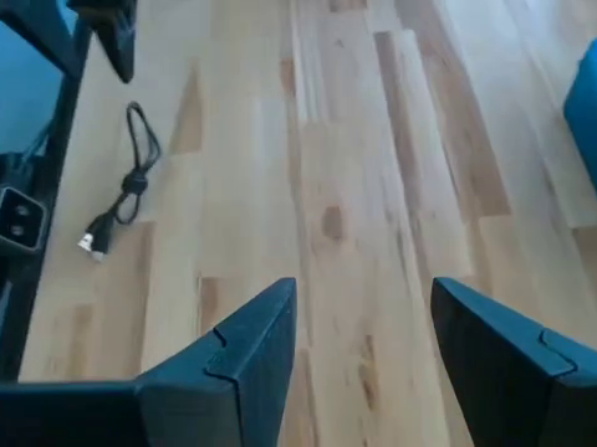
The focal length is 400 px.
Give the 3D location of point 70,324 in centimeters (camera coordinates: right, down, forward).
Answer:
(-18.3, 8.2, 33.9)

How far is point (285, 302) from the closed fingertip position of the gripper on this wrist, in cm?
2.9

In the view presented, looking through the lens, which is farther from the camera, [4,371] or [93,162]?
[93,162]

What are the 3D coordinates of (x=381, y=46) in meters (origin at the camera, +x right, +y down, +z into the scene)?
(0.089, -0.190, 0.426)

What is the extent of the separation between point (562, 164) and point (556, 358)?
0.355 m

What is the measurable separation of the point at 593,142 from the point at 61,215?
1.557ft

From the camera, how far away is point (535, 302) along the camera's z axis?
30.0 centimetres

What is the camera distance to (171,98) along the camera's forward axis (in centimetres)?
42.6

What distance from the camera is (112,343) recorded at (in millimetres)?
328

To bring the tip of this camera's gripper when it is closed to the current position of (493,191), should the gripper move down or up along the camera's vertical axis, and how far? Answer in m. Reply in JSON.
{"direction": "up", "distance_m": 0.047}

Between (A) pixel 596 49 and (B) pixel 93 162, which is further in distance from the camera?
(B) pixel 93 162

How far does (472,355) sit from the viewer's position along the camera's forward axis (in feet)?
0.261

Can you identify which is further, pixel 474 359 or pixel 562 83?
pixel 562 83

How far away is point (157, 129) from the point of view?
1.348 feet

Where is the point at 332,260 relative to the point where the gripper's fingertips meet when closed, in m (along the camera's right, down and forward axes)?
(0.009, 0.012, 0.226)

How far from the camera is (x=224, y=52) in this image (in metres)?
0.445

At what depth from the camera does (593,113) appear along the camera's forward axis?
31.7 cm

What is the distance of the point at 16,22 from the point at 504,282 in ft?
1.227

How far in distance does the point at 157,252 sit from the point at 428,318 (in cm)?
23.2

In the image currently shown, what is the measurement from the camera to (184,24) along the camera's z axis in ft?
1.544

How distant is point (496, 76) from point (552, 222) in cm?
16.5

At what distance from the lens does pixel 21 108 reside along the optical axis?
44.2cm

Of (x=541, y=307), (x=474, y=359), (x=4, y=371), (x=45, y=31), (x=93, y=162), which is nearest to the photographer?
(x=474, y=359)

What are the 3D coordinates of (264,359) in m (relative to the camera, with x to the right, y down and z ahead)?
(-0.006, 0.024, 0.073)

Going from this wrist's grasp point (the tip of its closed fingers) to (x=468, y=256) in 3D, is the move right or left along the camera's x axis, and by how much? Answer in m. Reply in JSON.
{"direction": "right", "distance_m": 0.120}

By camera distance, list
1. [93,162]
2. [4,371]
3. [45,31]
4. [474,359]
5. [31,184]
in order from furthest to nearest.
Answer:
[93,162] → [31,184] → [4,371] → [45,31] → [474,359]
